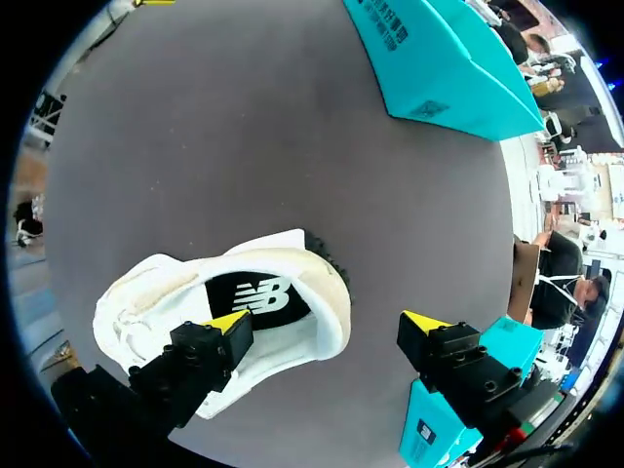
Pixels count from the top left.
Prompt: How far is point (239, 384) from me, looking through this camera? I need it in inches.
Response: about 4.2 in

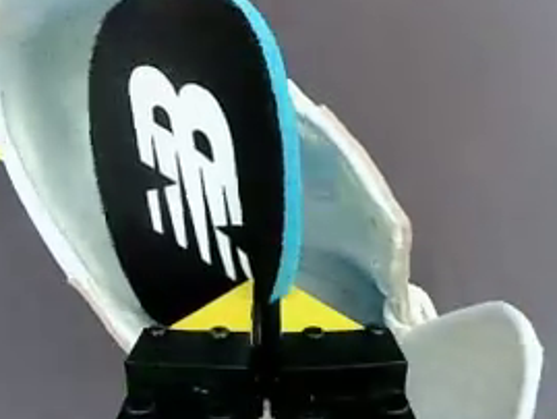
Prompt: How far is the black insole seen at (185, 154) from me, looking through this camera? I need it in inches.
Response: about 4.1 in

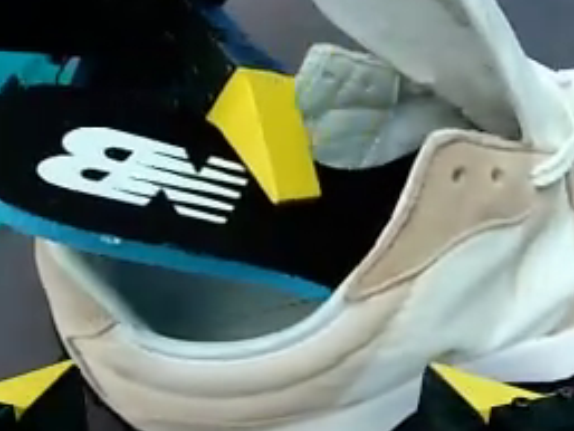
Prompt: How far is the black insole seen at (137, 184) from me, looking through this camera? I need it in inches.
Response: about 4.2 in

